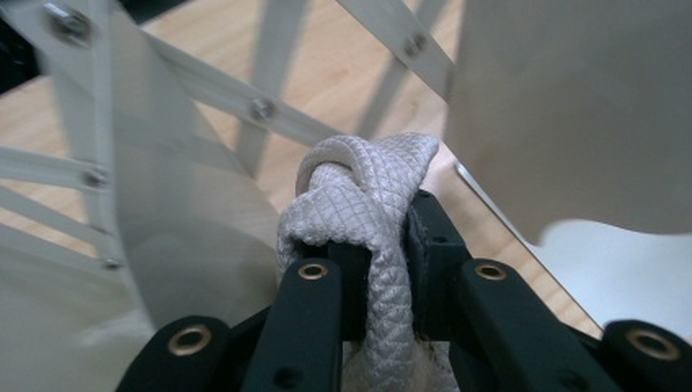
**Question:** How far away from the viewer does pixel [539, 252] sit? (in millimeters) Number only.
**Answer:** 188

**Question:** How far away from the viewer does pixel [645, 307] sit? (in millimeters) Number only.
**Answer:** 170

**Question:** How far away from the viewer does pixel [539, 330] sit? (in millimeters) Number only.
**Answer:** 56

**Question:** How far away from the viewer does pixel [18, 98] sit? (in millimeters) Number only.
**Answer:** 314

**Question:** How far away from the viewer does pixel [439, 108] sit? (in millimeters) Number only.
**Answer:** 240

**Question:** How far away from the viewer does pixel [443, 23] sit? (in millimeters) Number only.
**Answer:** 275

